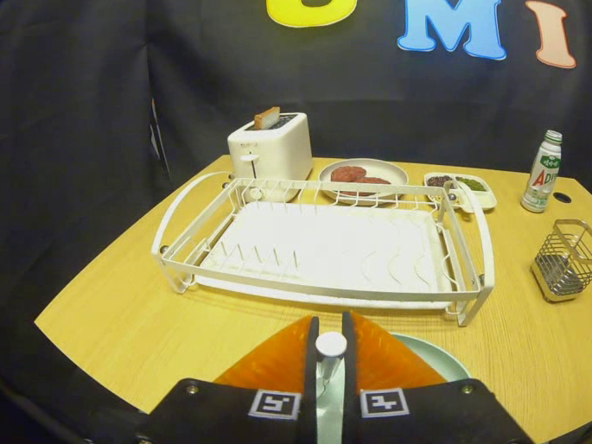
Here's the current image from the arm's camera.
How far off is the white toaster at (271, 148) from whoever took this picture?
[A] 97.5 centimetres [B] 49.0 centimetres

[B] 49.0 centimetres

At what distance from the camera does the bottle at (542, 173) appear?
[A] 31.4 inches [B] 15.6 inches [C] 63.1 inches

[B] 15.6 inches

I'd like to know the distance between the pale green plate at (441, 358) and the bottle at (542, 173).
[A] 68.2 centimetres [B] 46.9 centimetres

[B] 46.9 centimetres

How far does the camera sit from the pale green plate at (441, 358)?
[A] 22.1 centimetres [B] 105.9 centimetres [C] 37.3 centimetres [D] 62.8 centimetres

[A] 22.1 centimetres

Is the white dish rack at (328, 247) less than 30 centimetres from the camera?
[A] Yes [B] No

[B] No

